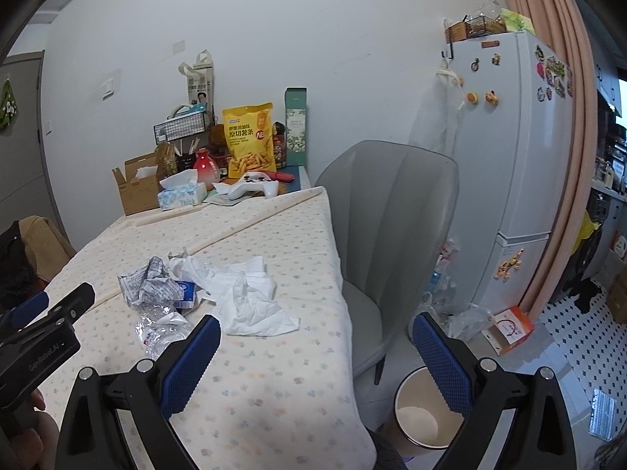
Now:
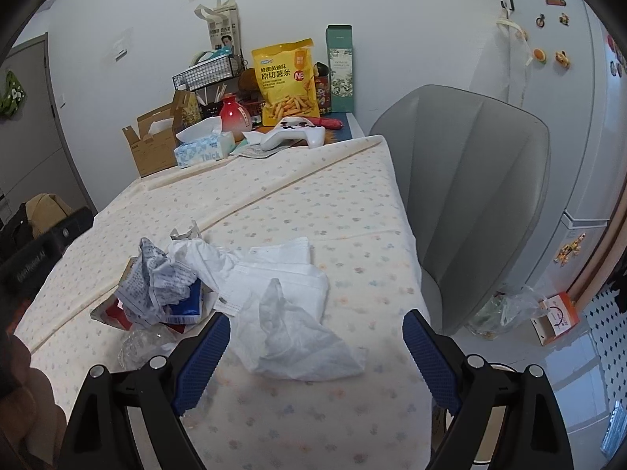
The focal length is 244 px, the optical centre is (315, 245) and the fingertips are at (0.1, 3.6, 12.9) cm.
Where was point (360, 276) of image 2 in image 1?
[297, 280]
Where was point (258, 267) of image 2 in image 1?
[230, 274]
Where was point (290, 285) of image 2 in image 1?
[251, 283]
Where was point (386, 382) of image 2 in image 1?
[313, 335]
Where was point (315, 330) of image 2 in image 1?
[266, 302]
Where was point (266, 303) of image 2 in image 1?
[237, 285]
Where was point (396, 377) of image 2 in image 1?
[319, 333]
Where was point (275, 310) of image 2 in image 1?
[242, 289]
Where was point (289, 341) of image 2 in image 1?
[251, 308]
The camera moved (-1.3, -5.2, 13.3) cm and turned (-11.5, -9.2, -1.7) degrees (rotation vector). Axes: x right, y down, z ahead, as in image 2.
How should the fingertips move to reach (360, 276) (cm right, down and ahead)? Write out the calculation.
In image 1: (297, 280)
Lens distortion: small
With the camera's turn undone = (297, 280) rotated by (11.5, 9.2, 1.7) degrees = (336, 231)
Shift in y = 231 − 276 = -45 px
Pixels from centre = 231 − 245 = -14 px
Depth = (focal length × move down − pixels from centre × move ahead) ÷ shift = (244 × (-5.2) − (-14) × 13.3) ÷ (-45) = (-1268.8 − (-186.2)) ÷ (-45) = -1082.6 ÷ (-45) = 24.1 cm
Right of the camera ≈ 4.6 cm
Down from the camera ≈ 3.1 cm
From the fingertips = (right, down, depth) − fingertips = (4.6, 3.1, 24.1) − (0.1, 3.6, 12.9) = (4.5, -0.5, 11.2) cm
Would closing now pinch that exact spot? no
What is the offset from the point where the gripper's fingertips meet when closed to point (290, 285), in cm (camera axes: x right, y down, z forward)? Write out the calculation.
In image 1: (251, 283)
Lens distortion: small
With the camera's turn undone = (251, 283) rotated by (11.5, 9.2, 1.7) degrees = (292, 232)
Shift in y = 232 − 285 = -53 px
Pixels from centre = 232 − 245 = -13 px
Depth = (focal length × move down − pixels from centre × move ahead) ÷ shift = (244 × (-5.2) − (-13) × 13.3) ÷ (-53) = (-1268.8 − (-172.9)) ÷ (-53) = -1095.9 ÷ (-53) = 20.7 cm
Right of the camera = (x − centre x) × depth ÷ focal length = (290 − 315) × 20.7 ÷ 244 = -2.1 cm
Down from the camera = (y − centre y) × depth ÷ focal length = (285 − 245) × 20.7 ÷ 244 = 3.4 cm
From the fingertips = (right, down, depth) − fingertips = (-2.1, 3.4, 20.7) − (0.1, 3.6, 12.9) = (-2.2, -0.2, 7.8) cm
Would closing now pinch that exact spot? no
